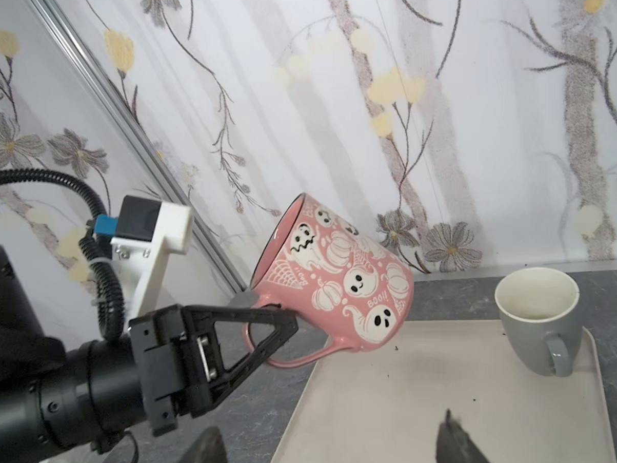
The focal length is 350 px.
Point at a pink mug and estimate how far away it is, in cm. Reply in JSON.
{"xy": [327, 273], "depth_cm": 25.5}
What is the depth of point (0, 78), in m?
0.619
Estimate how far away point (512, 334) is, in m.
0.397
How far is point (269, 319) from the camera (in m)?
0.257
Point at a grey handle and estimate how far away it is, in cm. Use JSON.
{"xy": [556, 346], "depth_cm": 33.9}
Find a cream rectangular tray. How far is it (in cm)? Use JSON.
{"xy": [354, 455], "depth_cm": 44.2}
